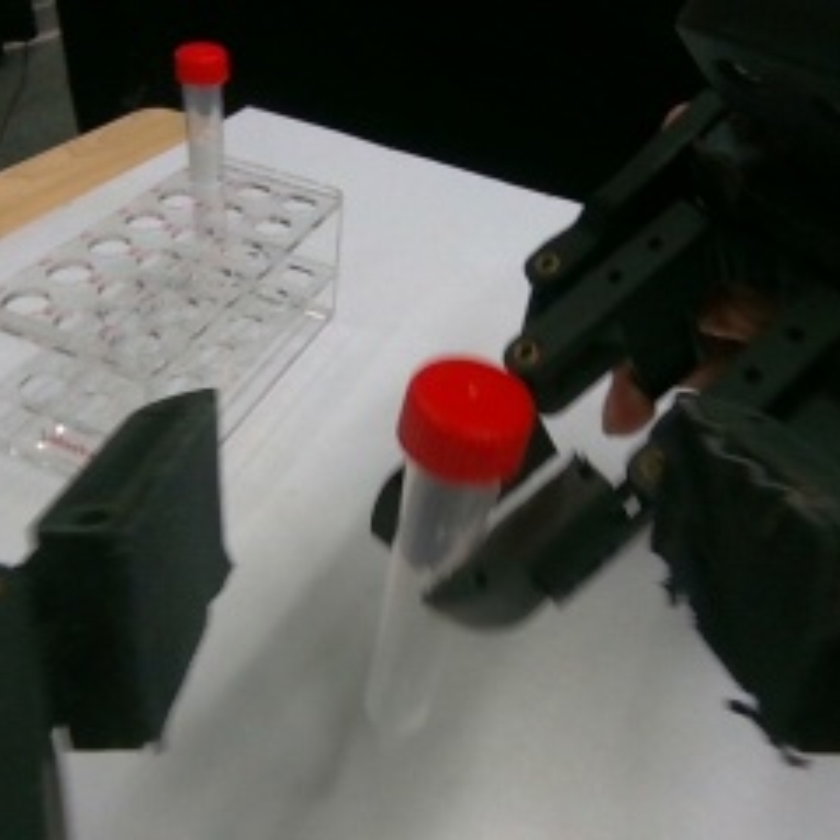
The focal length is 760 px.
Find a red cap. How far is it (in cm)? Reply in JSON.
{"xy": [467, 425], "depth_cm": 11.7}
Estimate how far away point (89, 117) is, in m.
1.449
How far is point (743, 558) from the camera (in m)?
0.081
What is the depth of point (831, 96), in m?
0.124
